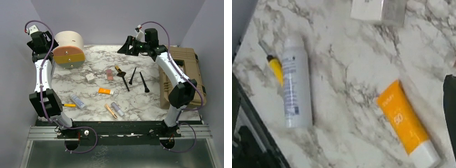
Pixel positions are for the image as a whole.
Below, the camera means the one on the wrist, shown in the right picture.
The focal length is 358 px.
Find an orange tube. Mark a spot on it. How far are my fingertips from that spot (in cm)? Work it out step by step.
Where the fingertips would meet: pixel (342, 84), depth ≈ 14.9 cm
Orange tube: pixel (407, 124), depth ≈ 44.1 cm
Ahead = object depth - fingertip depth = 44.1 - 14.9 = 29.2 cm
Right of the fingertips ≈ 6.8 cm
Down from the fingertips ≈ 8.8 cm
Straight-line distance = √(ahead² + right² + down²) = √(29.2² + 6.8² + 8.8²) = 31.2 cm
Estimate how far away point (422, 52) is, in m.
0.46
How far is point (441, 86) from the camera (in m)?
0.44
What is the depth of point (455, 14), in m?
0.43
